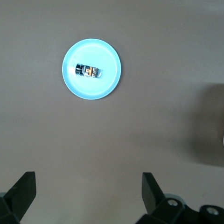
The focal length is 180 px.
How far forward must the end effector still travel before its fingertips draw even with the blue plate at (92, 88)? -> 0.427 m
